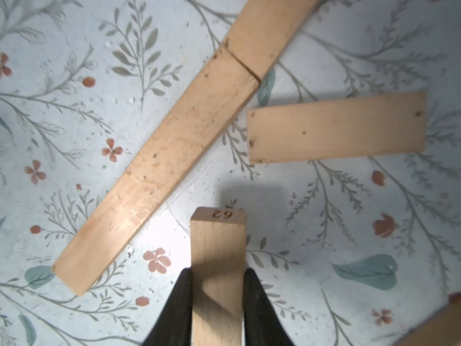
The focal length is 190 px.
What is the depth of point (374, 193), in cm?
10.1
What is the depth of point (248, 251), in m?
0.113
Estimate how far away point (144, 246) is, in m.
0.121
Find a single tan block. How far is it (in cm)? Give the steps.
Position in the image: (335, 128)
Endpoints: (247, 136), (426, 120)
Apparent size = √((426 - 247)² + (136 - 120)²) = 180 px
Real size ≈ 7.6 cm
Distance = focal length × real size / apparent size = 190 × 7.6 / 180 = 8.0 cm
